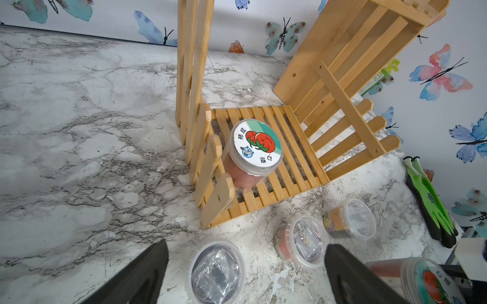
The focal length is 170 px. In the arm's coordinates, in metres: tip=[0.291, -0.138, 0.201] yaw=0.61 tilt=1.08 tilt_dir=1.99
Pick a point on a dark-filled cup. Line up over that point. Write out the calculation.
Dark-filled cup: pixel (216, 271)
Going straight down, the gripper lands at: (207, 263)
Gap right in the picture: about 0.011 m
Gap up in the picture: about -0.007 m
Picture right, in the arm's axes = (cos(yaw), sin(yaw)) = (cos(0.61), sin(0.61)) = (0.820, 0.573)
Picture up, in the arm's axes = (-sin(yaw), cos(yaw)) = (-0.573, 0.820)
Move = gap right * picture right + gap up * picture up = 0.011 * (0.820, 0.573) + (-0.007) * (-0.573, 0.820) = (0.013, 0.001) m
New position = tip + move = (0.291, -0.138) + (0.013, 0.001) = (0.304, -0.137) m
Length of the move = sqrt(0.013^2 + 0.001^2) = 0.013 m
Lined up already (within 0.02 m)? 0.013 < 0.02, so yes
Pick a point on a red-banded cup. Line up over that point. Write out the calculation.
Red-banded cup: pixel (299, 242)
Going straight down, the gripper lands at: (207, 263)
Gap right in the picture: about 0.130 m
Gap up in the picture: about 0.026 m
Picture right, in the arm's axes = (cos(yaw), sin(yaw)) = (cos(0.61), sin(0.61)) = (0.820, 0.573)
Picture up, in the arm's axes = (-sin(yaw), cos(yaw)) = (-0.573, 0.820)
Move = gap right * picture right + gap up * picture up = 0.130 * (0.820, 0.573) + 0.026 * (-0.573, 0.820) = (0.092, 0.096) m
New position = tip + move = (0.291, -0.138) + (0.092, 0.096) = (0.383, -0.042) m
Length of the move = sqrt(0.092^2 + 0.096^2) = 0.133 m
Lined up already (within 0.02 m)? 0.133 >= 0.02, so no
